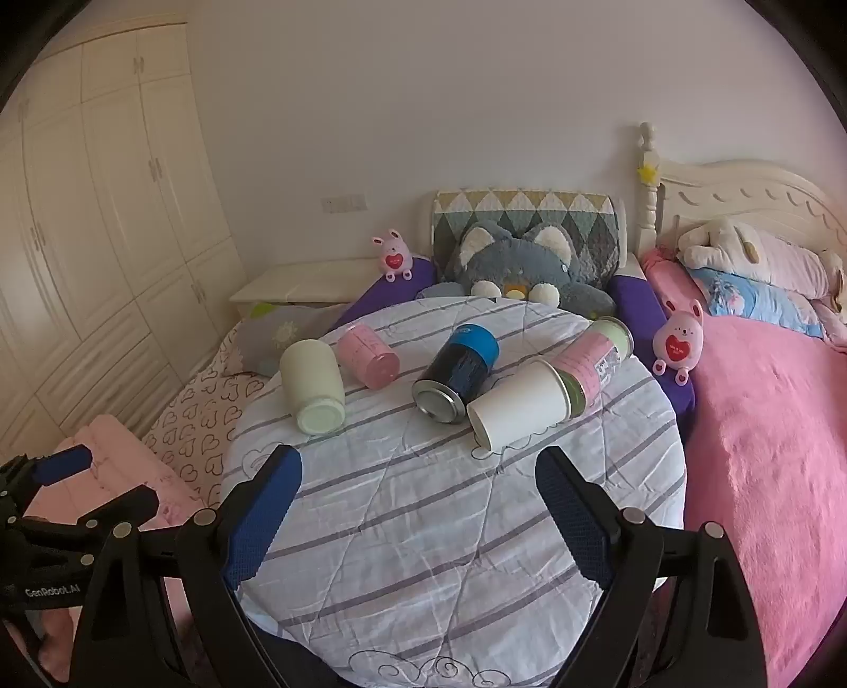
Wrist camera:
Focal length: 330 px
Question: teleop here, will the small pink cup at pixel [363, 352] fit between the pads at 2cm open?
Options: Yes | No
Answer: No

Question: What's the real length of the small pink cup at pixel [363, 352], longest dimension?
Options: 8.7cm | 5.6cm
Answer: 8.7cm

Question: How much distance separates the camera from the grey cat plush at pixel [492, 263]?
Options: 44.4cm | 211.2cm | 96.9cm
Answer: 96.9cm

